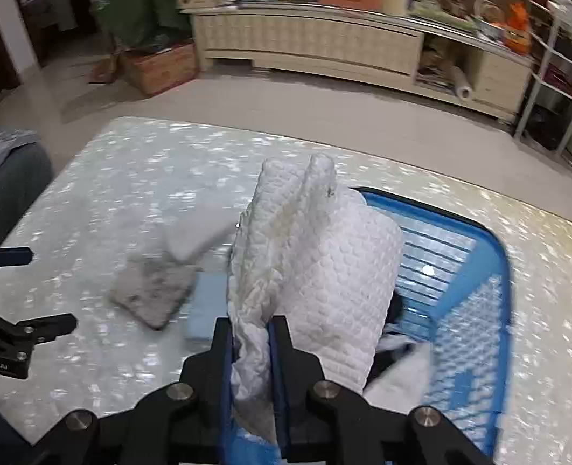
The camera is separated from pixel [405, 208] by 261 mm.
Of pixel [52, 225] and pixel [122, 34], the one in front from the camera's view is pixel [52, 225].
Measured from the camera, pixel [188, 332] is 310 mm away.
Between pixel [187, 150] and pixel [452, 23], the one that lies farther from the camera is pixel [452, 23].
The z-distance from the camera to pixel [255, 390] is 103 mm.
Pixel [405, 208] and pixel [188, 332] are 235 mm apart.
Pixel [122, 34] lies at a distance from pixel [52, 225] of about 1306 mm.
